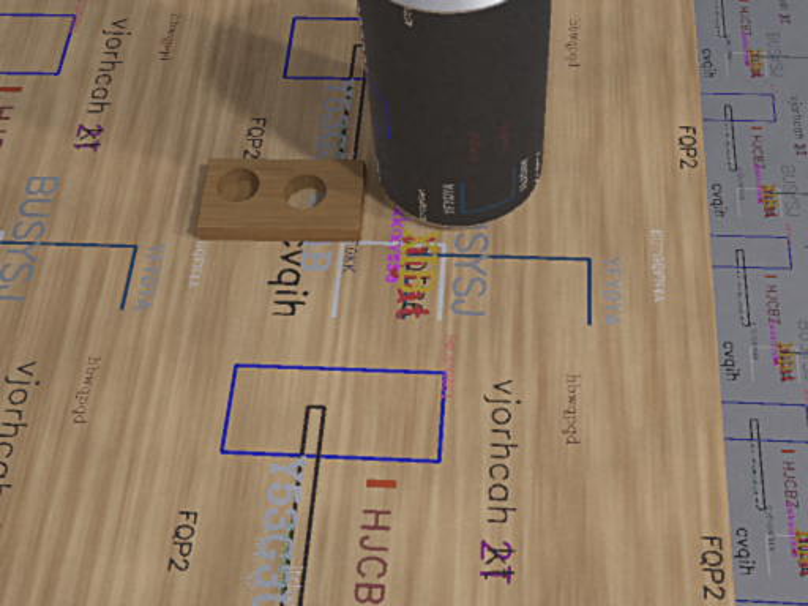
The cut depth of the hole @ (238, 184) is 8 millimetres.
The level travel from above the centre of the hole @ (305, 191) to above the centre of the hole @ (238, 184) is 27 millimetres.
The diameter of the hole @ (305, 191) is 17 millimetres.
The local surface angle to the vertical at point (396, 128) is 0°.
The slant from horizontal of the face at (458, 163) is 90°.
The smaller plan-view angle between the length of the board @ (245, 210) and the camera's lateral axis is 3°.
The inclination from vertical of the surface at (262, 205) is 90°.
